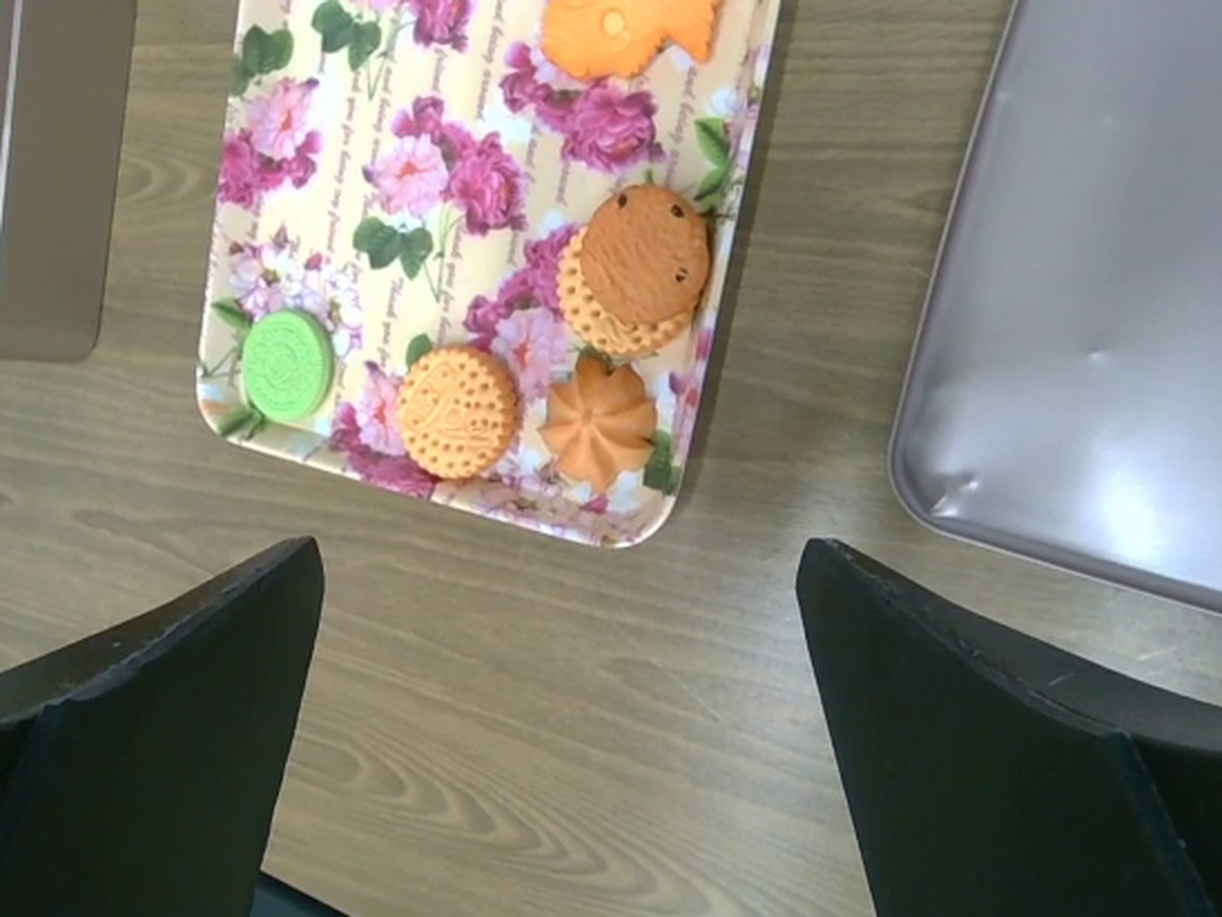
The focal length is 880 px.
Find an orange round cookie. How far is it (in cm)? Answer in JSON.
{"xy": [460, 411], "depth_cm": 31.0}
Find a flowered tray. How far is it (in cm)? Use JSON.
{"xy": [415, 170], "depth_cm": 32.0}
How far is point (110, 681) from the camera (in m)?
0.084
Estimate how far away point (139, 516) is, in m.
0.406
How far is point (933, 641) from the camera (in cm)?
10.3
